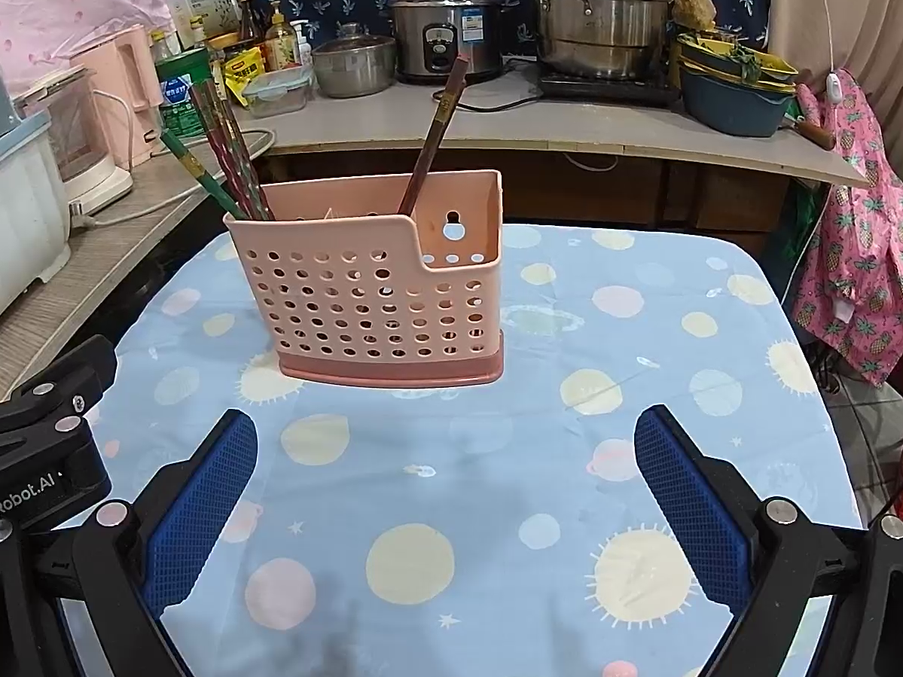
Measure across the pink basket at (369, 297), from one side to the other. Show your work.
Physical size ~ 15.9 cm
Opposite edges: (361, 176), (370, 386)
Apparent size = sqrt((370 - 361)**2 + (386 - 176)**2) = 210 px
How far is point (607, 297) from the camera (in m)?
0.414
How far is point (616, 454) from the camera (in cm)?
28.5
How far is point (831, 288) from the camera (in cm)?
69.7
